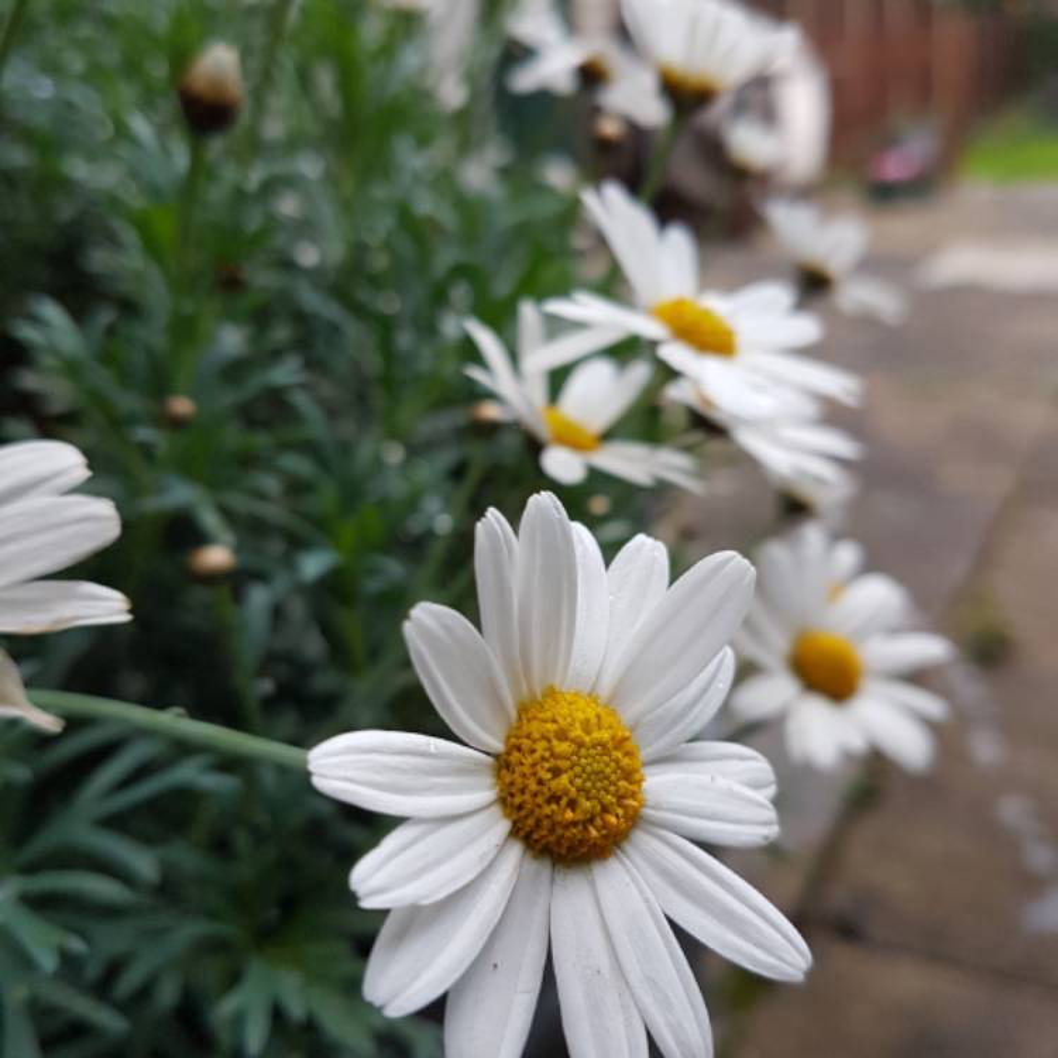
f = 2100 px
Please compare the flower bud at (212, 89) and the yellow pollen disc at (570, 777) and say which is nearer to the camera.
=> yellow pollen disc
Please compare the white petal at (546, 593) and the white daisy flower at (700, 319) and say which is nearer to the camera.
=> white petal
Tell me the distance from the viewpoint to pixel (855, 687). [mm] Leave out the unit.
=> 343
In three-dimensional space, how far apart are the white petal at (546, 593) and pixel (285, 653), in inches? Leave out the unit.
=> 5.3
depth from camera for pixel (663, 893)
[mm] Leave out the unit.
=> 209
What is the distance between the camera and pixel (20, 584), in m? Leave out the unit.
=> 0.205
